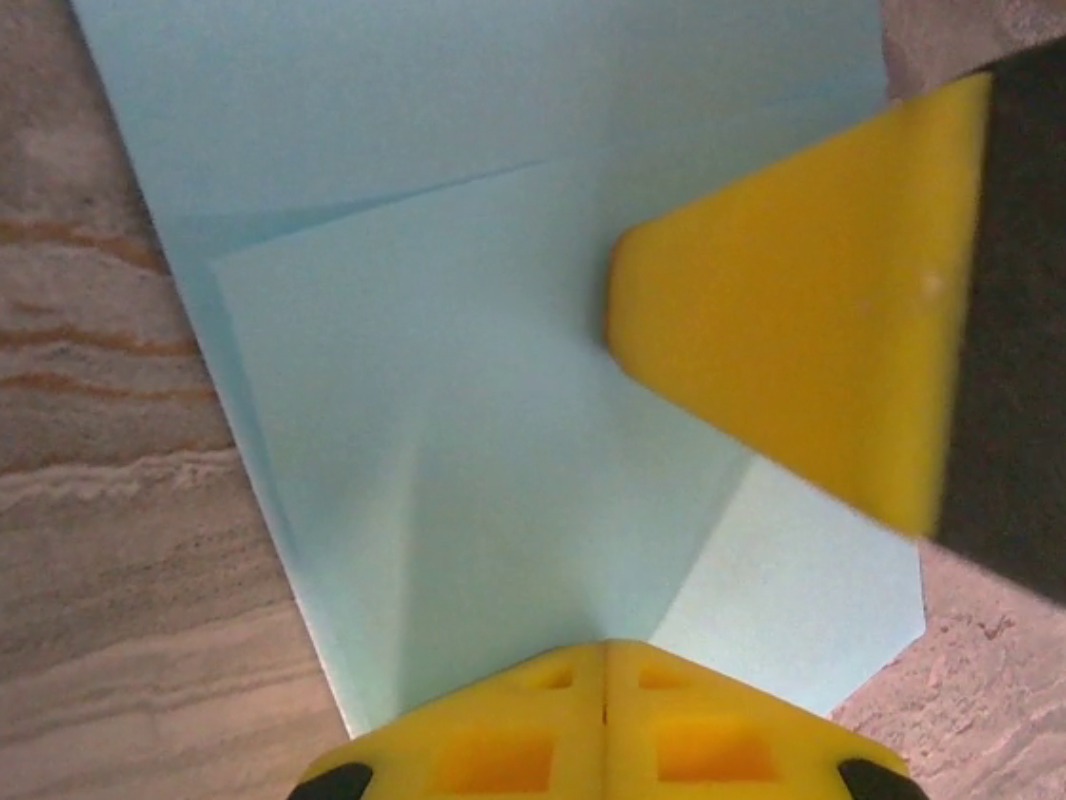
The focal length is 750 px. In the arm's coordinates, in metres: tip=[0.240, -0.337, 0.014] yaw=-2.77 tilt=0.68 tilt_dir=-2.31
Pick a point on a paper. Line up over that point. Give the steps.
Paper: at (445, 61)
Spot straight below the gripper: (592, 680)
Error right in the picture ≈ -0.018 m
Error up in the picture ≈ 0.070 m
Picture right, in the arm's axes = (cos(yaw), sin(yaw)) = (cos(-2.77), sin(-2.77)) = (-0.932, -0.363)
Picture up, in the arm's axes = (-sin(yaw), cos(yaw)) = (0.363, -0.932)
Move = error right × picture right + error up × picture up = -0.018 × (-0.932, -0.363) + 0.070 × (0.363, -0.932) = (0.042, -0.059) m
Target = tip + move = (0.240, -0.337) + (0.042, -0.059) = (0.282, -0.396) m
Length of the move = √(0.042² + (-0.059)²) = 0.072 m
Lined up already (within 0.02 m)? 0.072 ≥ 0.02, so no
